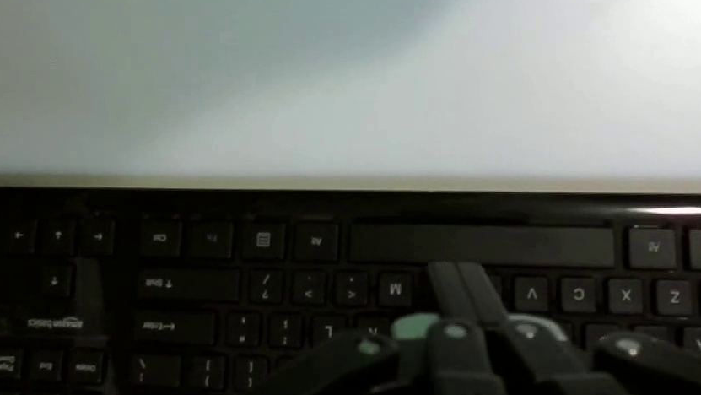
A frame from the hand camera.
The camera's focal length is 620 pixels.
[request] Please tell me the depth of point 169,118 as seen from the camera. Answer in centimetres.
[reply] I'd estimate 30.6 centimetres.
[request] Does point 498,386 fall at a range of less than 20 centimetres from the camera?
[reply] Yes
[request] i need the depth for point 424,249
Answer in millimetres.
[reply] Close to 267 millimetres.
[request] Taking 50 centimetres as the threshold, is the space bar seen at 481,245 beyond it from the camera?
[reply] No
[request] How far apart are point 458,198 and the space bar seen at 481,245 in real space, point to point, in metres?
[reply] They're about 0.023 metres apart.
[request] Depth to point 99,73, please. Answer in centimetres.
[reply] 31.4 centimetres from the camera.
